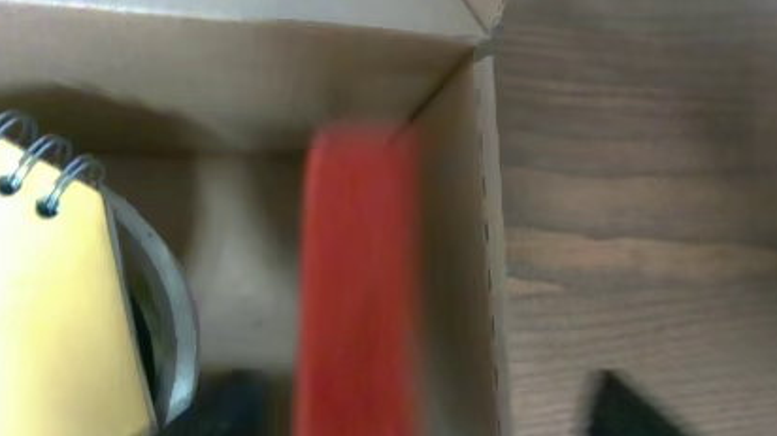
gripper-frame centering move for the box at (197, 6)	Left by 0.04 m, then up by 0.05 m
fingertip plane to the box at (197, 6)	0.06 m
